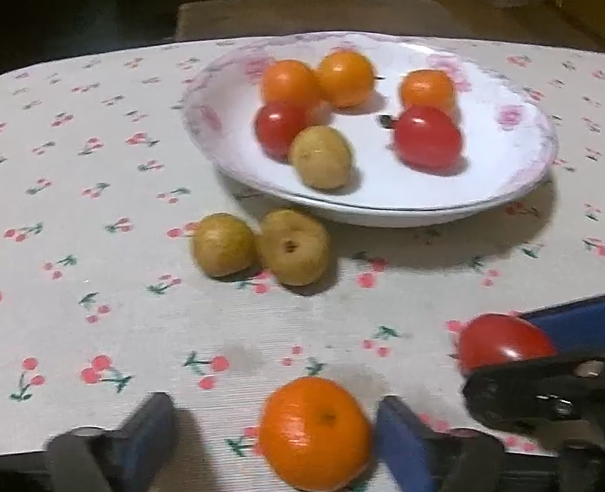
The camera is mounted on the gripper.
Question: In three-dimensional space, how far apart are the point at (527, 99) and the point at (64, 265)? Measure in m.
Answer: ~0.247 meters

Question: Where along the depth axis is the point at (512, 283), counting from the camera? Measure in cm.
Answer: ~20.9 centimeters

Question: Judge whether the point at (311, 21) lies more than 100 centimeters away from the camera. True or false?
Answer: false

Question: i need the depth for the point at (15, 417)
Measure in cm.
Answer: ~15.5 centimeters

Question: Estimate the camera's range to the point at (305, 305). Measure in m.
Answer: ~0.198 meters

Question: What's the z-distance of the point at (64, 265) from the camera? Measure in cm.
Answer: ~20.7 centimeters

